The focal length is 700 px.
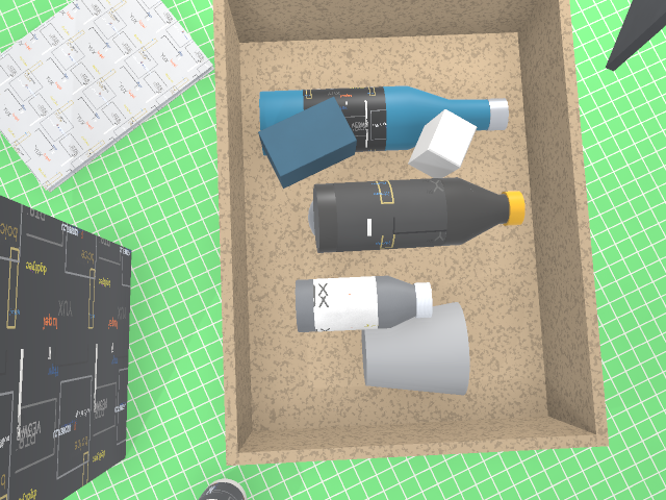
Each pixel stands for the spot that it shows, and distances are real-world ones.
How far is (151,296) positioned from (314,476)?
0.761 ft

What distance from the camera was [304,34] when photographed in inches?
27.13

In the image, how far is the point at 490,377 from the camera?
66.8 centimetres

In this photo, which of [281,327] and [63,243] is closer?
[63,243]

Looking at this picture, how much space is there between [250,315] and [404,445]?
0.673 feet

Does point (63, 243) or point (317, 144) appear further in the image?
point (317, 144)

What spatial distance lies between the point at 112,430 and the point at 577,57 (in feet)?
1.884

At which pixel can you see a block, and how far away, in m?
(308, 142), 0.585 m

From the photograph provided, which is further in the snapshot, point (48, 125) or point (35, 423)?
point (48, 125)

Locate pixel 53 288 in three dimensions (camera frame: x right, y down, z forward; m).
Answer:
(-0.192, 0.026, 0.479)

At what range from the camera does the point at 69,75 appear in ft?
2.250

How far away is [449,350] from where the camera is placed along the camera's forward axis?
590mm

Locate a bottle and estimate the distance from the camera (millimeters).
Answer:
[359,303], 577 millimeters

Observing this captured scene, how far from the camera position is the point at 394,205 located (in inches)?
22.50

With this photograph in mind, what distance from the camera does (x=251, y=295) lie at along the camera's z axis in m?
0.673

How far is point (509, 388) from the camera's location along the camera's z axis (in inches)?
26.27

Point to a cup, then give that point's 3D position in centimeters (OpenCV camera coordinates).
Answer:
(420, 353), at (7.5, 8.8, 59.3)

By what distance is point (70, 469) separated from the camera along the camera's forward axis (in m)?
0.510

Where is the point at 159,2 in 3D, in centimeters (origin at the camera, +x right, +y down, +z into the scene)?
(-17.3, -24.7, 69.6)

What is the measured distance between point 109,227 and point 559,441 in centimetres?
45.1
